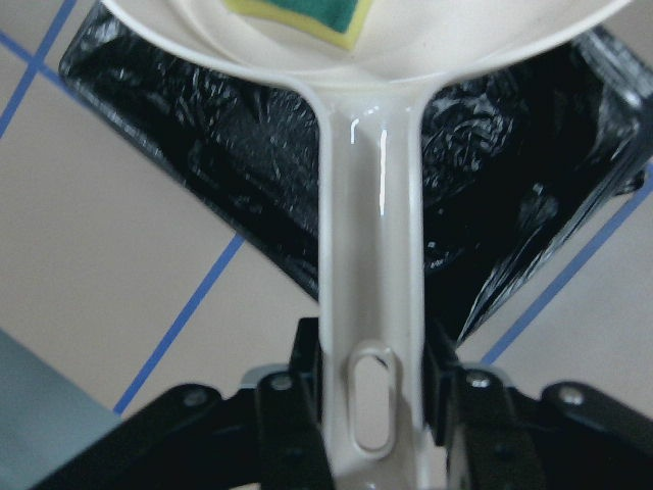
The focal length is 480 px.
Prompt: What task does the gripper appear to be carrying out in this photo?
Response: Emptying a dustpan into a bin

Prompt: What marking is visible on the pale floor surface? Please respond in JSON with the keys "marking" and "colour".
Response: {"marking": "straight lines", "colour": "blue"}

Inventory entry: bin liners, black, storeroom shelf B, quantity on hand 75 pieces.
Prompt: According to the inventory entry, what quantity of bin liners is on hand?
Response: 75 pieces

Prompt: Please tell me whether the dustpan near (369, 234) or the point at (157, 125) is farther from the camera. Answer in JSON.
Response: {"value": "point at (157, 125)"}

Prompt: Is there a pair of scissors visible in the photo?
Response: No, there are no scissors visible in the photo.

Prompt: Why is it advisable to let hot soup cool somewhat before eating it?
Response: Allowing the soup to cool helps to prevent burns to the mouth and tongue.

